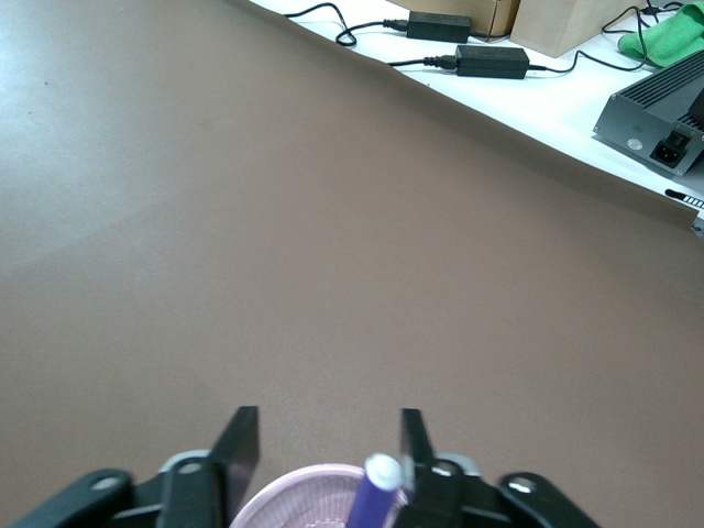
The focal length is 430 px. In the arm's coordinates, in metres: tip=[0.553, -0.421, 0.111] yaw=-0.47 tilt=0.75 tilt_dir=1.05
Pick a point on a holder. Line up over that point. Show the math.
Holder: pixel (303, 497)
Where the gripper would land: (331, 484)
Error right in the image ~ -0.017 m
Error up in the image ~ -0.006 m
Image right, in the arm's axes = (cos(yaw), sin(yaw)) = (cos(-0.47), sin(-0.47)) = (0.892, -0.453)
Image up, in the arm's axes = (-sin(yaw), cos(yaw)) = (0.453, 0.892)
Move = error right * image right + error up * image up = -0.017 * (0.892, -0.453) + (-0.006) * (0.453, 0.892) = (-0.018, 0.002) m
Goal = tip + move = (0.553, -0.421) + (-0.018, 0.002) = (0.535, -0.419) m
Distance to move = sqrt((-0.018)**2 + 0.002**2) = 0.018 m
Lined up before the move (within 0.02 m)? 0.018 < 0.02, so yes
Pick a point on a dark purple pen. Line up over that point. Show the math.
Dark purple pen: pixel (376, 493)
Where the gripper would land: (331, 484)
Error right in the image ~ 0.018 m
Error up in the image ~ -0.024 m
Image right, in the arm's axes = (cos(yaw), sin(yaw)) = (cos(-0.47), sin(-0.47)) = (0.892, -0.453)
Image up, in the arm's axes = (-sin(yaw), cos(yaw)) = (0.453, 0.892)
Move = error right * image right + error up * image up = 0.018 * (0.892, -0.453) + (-0.024) * (0.453, 0.892) = (0.005, -0.030) m
Goal = tip + move = (0.553, -0.421) + (0.005, -0.030) = (0.558, -0.451) m
Distance to move = sqrt(0.005**2 + (-0.030)**2) = 0.030 m
Lined up before the move (within 0.02 m)? 0.030 >= 0.02, so no
